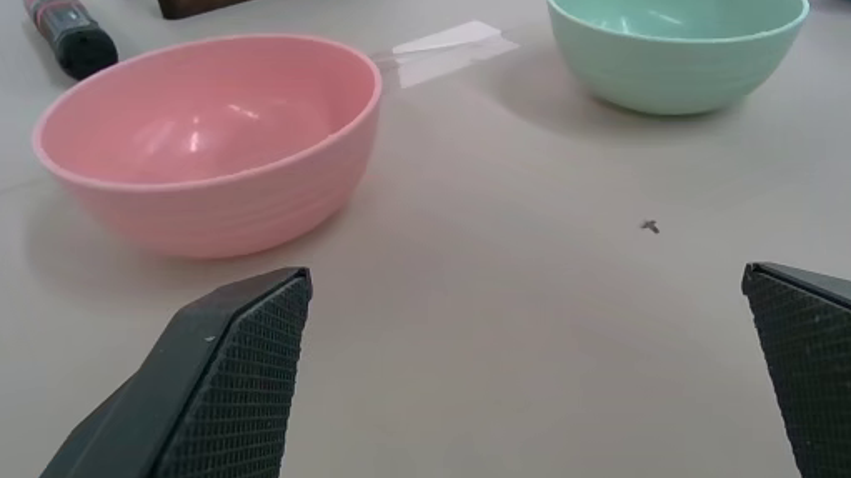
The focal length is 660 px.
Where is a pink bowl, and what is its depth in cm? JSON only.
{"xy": [207, 142], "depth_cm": 33.5}
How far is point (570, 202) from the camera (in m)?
0.301
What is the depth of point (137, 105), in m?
0.315
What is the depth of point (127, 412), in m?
0.062
